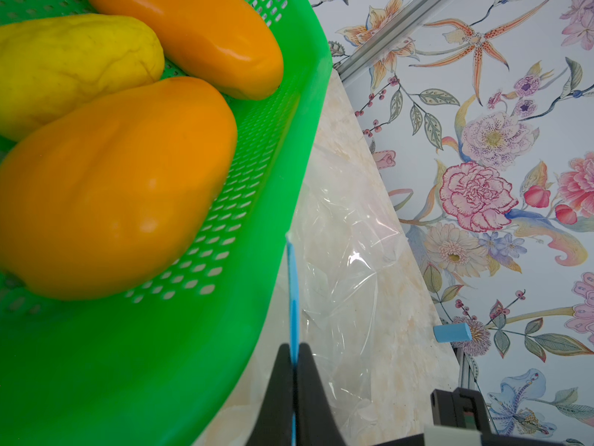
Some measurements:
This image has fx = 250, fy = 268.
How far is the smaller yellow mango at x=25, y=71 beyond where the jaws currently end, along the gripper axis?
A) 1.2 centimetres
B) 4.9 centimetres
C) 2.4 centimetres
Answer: B) 4.9 centimetres
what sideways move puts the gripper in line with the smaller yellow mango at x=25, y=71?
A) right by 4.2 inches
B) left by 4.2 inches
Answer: B) left by 4.2 inches
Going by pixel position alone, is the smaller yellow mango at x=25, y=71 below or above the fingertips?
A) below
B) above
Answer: B) above
